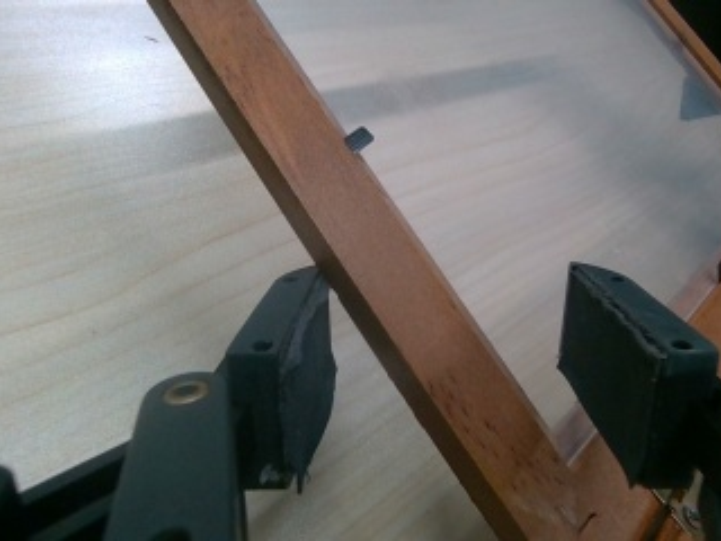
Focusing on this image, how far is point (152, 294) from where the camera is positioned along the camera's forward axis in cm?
14.3

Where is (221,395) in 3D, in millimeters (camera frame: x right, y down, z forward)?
(-19, 17, 69)

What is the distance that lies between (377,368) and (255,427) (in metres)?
0.080

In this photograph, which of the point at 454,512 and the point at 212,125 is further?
the point at 212,125

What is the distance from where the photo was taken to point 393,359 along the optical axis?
0.301ft

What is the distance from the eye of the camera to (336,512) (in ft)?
0.404

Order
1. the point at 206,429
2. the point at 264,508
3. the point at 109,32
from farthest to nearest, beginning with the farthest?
1. the point at 109,32
2. the point at 264,508
3. the point at 206,429

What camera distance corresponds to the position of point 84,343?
130 mm

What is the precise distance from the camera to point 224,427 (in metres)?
0.063

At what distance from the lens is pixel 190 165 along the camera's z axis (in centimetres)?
17.4

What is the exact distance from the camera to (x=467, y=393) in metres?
0.091

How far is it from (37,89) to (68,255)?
71 mm

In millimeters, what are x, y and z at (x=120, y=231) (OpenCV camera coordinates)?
(-71, -12, 151)

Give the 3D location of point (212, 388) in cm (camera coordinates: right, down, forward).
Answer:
(-2.0, 1.7, 7.0)

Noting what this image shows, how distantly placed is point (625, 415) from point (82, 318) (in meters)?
0.129

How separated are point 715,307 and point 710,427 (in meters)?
0.109

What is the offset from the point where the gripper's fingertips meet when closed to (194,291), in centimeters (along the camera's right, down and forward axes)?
(-6.7, -0.1, 3.5)

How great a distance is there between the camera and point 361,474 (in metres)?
0.131

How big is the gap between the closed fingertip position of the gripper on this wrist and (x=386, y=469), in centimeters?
5.2

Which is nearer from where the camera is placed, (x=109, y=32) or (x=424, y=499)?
(x=424, y=499)

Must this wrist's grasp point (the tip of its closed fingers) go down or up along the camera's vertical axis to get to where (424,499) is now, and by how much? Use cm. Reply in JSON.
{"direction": "down", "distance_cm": 5.4}

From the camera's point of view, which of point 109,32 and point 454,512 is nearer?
point 454,512

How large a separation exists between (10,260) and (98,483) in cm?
9.8

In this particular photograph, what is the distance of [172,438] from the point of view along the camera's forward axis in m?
0.062

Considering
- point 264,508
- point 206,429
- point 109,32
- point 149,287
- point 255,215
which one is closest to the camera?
point 206,429

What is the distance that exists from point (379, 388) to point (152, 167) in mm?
105

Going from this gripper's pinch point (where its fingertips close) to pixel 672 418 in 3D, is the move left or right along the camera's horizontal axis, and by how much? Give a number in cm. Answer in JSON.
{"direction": "right", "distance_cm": 2.5}
